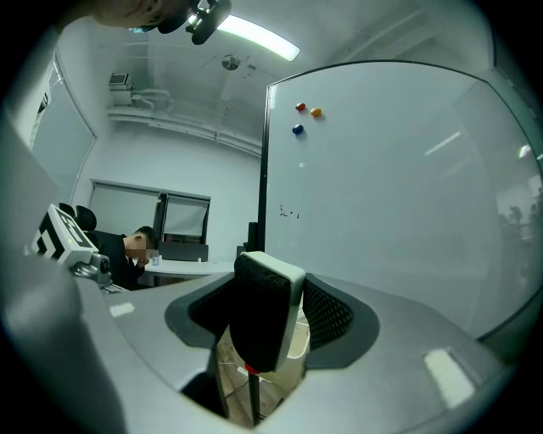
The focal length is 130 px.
- What's farther from the viewpoint: the surface at x=328, y=300 or the surface at x=229, y=147?
- the surface at x=229, y=147
- how far away is the surface at x=389, y=177 from the camera in this shot
Use m. Roughly is fine.
- 0.2 meters
- At what distance from the camera does the surface at x=212, y=102 appear (m)? Roughly is fine.
- 1.7 meters
- Along the viewing direction, how far away is the surface at x=221, y=156 (m)? Roughly is fine.
- 2.1 meters
- Compared with the surface at x=364, y=139, is the surface at x=163, y=179 farther from the camera? Answer yes or no.
- yes
- Let me check the distance from the surface at x=229, y=147 to the surface at x=389, y=177. Use m. Roughly is fine.
- 2.5 meters
- Estimate how far the surface at x=212, y=102 lies from the surface at x=163, y=179 in the physical scene. Use m. Roughly is fine.
- 1.6 meters
